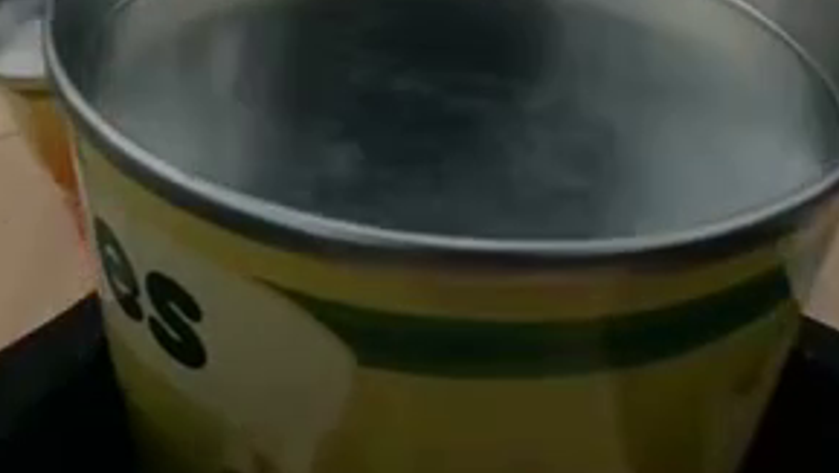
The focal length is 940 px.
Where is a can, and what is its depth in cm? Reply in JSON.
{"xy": [483, 108], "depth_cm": 8.9}
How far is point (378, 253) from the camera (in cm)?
5.9
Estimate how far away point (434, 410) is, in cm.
6.6
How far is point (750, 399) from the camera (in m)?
0.08
